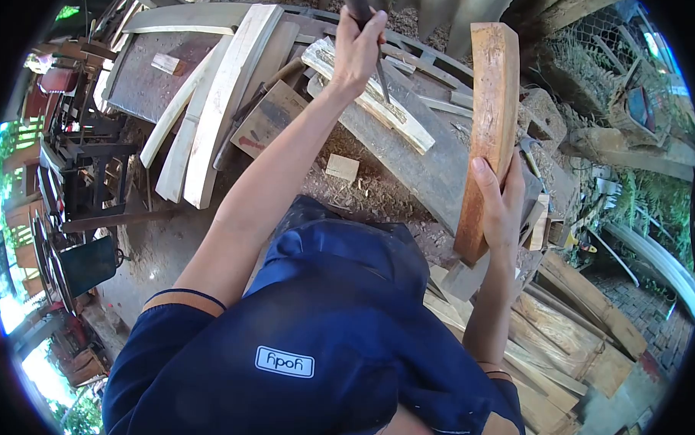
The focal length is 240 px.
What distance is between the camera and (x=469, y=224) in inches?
10.40

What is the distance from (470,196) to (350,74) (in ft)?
0.648

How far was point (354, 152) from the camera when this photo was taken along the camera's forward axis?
57.8 centimetres

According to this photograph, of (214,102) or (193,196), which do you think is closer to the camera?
(214,102)

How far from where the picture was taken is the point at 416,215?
0.604 meters

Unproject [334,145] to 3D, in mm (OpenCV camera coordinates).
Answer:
(-34, -181, 572)

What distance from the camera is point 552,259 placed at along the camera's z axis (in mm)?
841

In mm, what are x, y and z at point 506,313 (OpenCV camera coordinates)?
(220, 133, 250)

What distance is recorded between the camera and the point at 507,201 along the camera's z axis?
0.697 ft

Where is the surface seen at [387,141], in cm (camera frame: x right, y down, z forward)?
(7.7, -14.8, 43.4)

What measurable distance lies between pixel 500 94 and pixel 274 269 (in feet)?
1.104

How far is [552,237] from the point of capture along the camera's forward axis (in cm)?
54.0

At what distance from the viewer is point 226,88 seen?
479 millimetres

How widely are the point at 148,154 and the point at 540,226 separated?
4.270 feet

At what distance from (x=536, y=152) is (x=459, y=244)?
1.736ft

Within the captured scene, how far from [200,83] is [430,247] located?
0.820m

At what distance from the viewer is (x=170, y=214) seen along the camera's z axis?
1290 mm

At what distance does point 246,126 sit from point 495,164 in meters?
0.535

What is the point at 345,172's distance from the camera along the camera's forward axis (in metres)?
0.571
